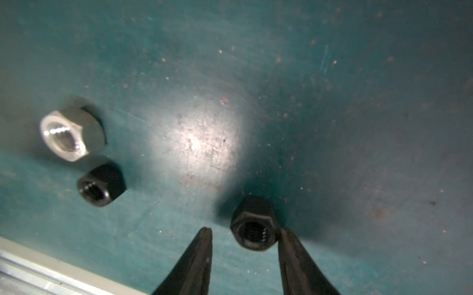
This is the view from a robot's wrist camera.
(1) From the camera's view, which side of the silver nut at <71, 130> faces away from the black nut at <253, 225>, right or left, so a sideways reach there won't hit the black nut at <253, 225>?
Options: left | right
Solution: left
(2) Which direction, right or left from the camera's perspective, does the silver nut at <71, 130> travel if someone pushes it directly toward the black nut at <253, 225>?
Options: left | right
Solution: right
